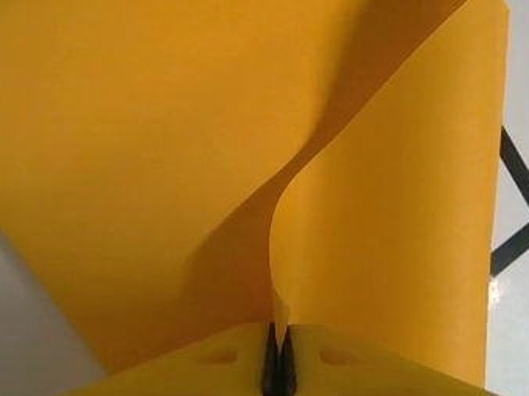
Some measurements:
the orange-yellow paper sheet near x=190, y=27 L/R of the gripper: left
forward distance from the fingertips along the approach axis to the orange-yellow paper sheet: 2.7 centimeters
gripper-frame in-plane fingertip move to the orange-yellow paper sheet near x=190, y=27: left 1.5 centimeters / up 4.3 centimeters
